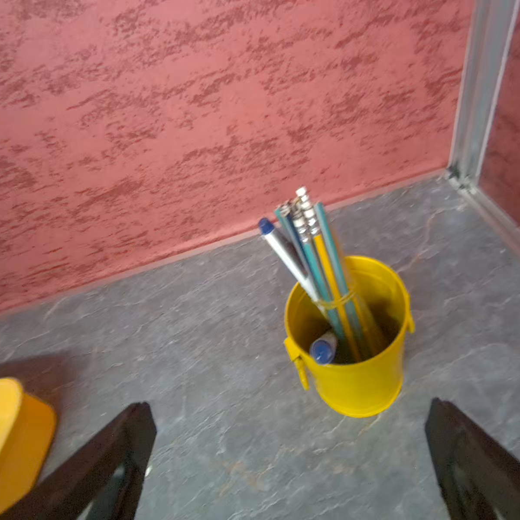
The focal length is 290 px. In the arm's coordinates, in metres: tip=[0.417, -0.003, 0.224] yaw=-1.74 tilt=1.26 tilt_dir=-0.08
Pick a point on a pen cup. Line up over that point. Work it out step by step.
Pen cup: pixel (353, 382)
Where the gripper would land: (356, 508)
Offset right in the picture ≈ 0.017 m
Offset up in the picture ≈ 0.060 m
Picture right, in the arm's axes = (cos(yaw), sin(yaw)) = (cos(-1.74), sin(-1.74)) = (-0.168, -0.986)
Picture up, in the arm's axes = (-sin(yaw), cos(yaw)) = (0.986, -0.168)
Move = offset right × picture right + offset up × picture up = 0.017 × (-0.168, -0.986) + 0.060 × (0.986, -0.168) = (0.056, -0.027) m
Target = tip + move = (0.417, -0.003) + (0.056, -0.027) = (0.473, -0.030) m
Length of the move = √(0.056² + (-0.027)²) = 0.062 m
Lined up already (within 0.02 m)? 0.062 ≥ 0.02, so no
